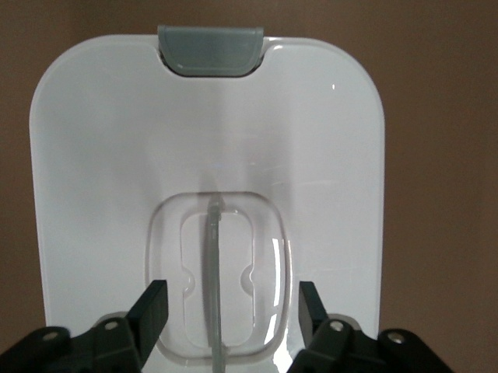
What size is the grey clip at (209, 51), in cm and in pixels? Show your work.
Real size ≈ 6.1 cm
Endpoints: (160, 50), (260, 53)
Size in the image = √((260 - 160)² + (53 - 50)²) = 100 px
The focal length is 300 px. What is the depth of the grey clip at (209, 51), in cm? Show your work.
Distance from the camera = focal length × real size / size in the image = 300 × 6.1 / 100 = 18.3 cm
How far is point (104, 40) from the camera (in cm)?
18.5
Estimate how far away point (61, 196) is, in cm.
19.4
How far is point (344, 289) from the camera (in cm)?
21.3
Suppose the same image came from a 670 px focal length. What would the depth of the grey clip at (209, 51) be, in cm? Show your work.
Distance from the camera = focal length × real size / size in the image = 670 × 6.1 / 100 = 40.9 cm
